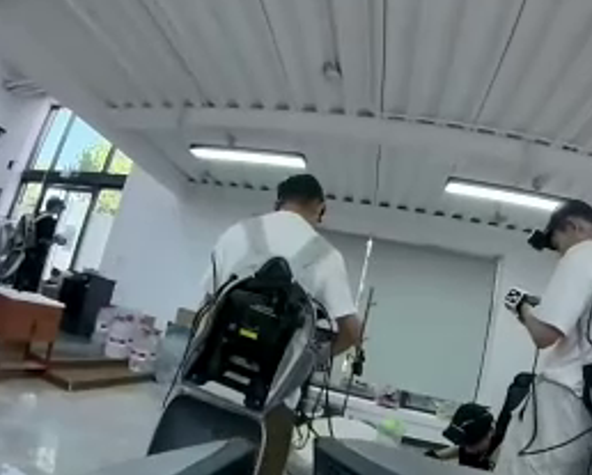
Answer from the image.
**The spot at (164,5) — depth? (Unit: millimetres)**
About 2003 millimetres

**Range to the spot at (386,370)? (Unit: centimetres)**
About 406.6 centimetres

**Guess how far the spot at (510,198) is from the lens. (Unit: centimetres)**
About 259.6 centimetres

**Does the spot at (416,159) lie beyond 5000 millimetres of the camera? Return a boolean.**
False

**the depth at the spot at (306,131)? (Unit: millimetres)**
About 2886 millimetres

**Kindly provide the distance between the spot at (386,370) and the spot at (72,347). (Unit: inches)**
About 145.6 inches

